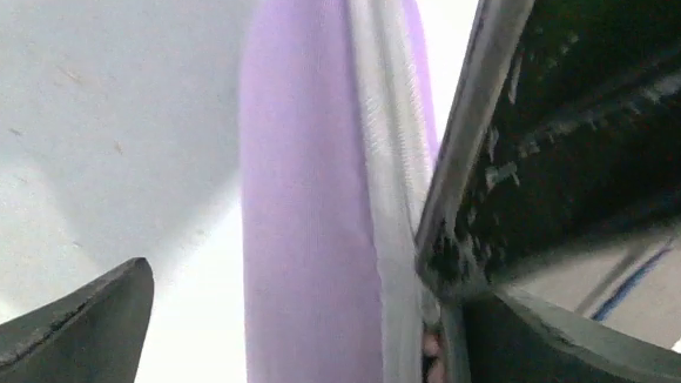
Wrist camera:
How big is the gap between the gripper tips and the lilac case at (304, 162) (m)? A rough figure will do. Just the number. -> 0.03
